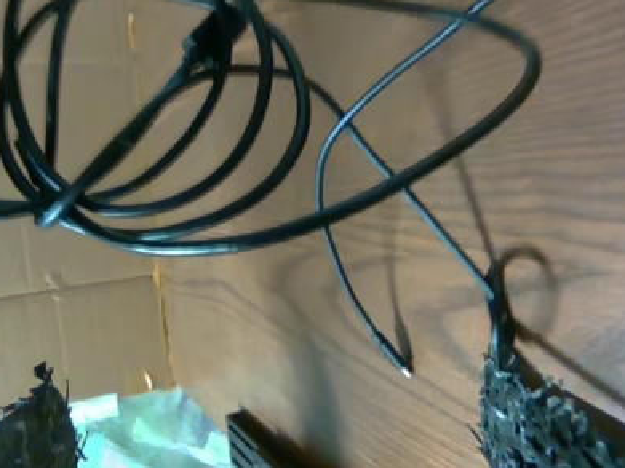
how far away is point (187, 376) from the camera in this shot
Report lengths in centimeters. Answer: 83.9
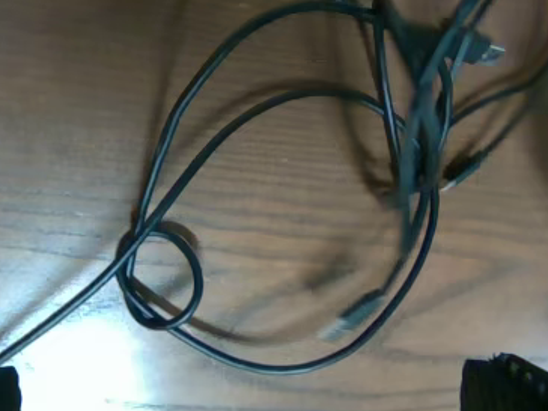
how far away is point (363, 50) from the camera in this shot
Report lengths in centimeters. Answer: 25.8
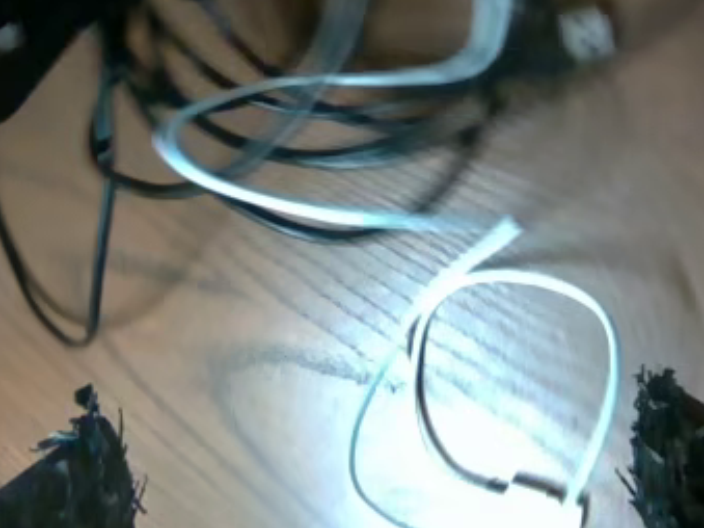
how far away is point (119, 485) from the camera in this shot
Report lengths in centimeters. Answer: 10.0
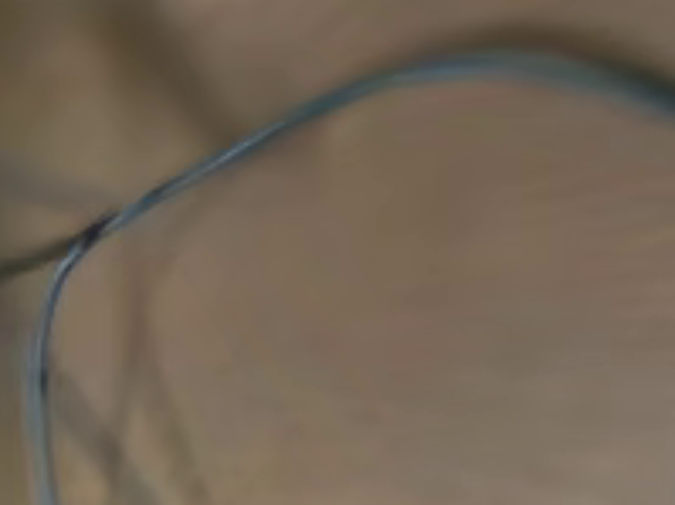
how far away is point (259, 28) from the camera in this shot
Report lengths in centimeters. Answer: 36.2
